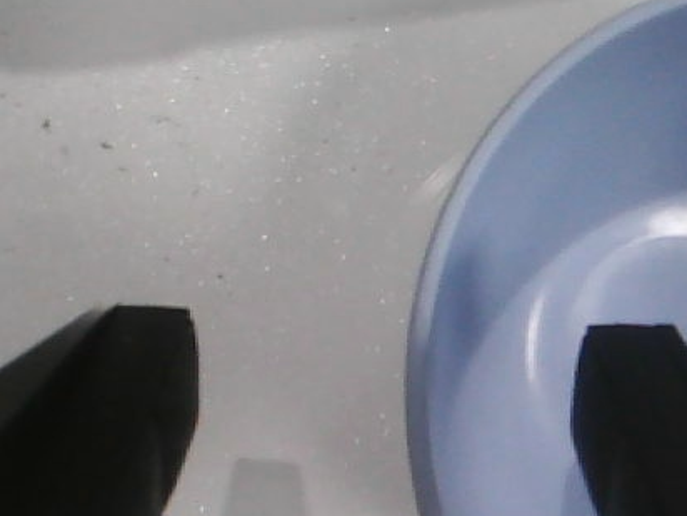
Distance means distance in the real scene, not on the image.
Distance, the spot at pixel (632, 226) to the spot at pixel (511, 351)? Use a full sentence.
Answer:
A string stretched from the spot at pixel (632, 226) to the spot at pixel (511, 351) would measure 4.1cm.
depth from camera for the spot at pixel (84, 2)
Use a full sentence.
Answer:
Seen from the camera, the spot at pixel (84, 2) lies at a depth of 18.6cm.
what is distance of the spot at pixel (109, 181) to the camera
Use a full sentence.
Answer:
The distance from the camera to the spot at pixel (109, 181) is 18.4cm.
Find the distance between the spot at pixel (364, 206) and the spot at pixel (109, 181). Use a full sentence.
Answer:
Measured in 3D, the distance from the spot at pixel (364, 206) to the spot at pixel (109, 181) is 5.7cm.
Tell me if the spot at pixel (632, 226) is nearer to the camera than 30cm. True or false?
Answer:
true
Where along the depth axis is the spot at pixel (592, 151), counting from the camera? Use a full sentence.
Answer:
The spot at pixel (592, 151) lies at roughly 16.7cm from the camera.
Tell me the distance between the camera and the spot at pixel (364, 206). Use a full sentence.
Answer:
The distance between the lens and the spot at pixel (364, 206) is 18.6cm.
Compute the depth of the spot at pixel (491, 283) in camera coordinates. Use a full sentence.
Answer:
The spot at pixel (491, 283) has a depth from the camera of 16.9cm.
